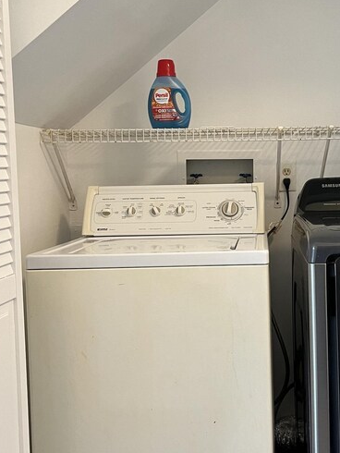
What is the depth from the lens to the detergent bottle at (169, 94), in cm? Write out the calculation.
Edges: (168, 59), (168, 129)
True span across the view ~ 23.6 cm
Span in pixels = 129 - 59 = 70 px
Focal length ~ 590 px
Depth = focal length * true span / span in pixels = 590 * 23.6 / 70 = 198.9 cm
